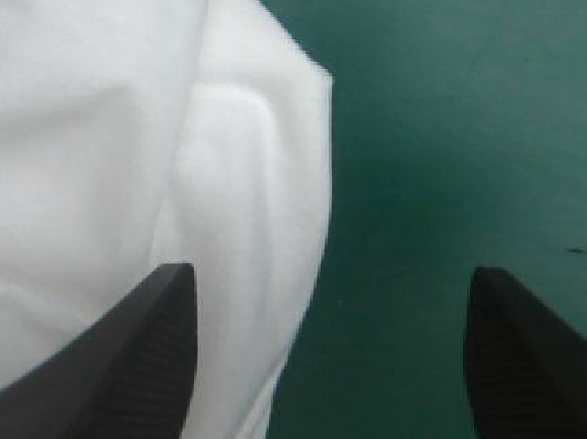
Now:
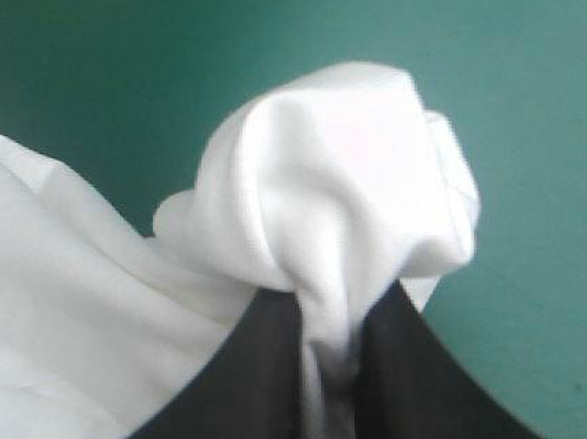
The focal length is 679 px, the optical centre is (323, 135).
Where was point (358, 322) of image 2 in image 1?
moved
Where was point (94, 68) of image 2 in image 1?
out of view
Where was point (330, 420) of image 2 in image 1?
moved
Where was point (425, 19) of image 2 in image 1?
out of view
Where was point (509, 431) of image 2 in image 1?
on the gripper
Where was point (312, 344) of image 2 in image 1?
moved
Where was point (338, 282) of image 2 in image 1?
moved
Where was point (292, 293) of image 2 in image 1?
moved
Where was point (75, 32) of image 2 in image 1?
out of view
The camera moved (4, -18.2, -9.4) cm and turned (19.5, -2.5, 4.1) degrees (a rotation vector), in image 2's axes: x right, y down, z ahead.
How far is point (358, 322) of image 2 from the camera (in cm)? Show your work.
Match in image 1: it moved, so can't triangulate
Estimated depth ≈ 10.0 cm
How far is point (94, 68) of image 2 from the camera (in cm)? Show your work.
Match in image 1: out of view, so can't triangulate
Estimated depth ≈ 30.1 cm
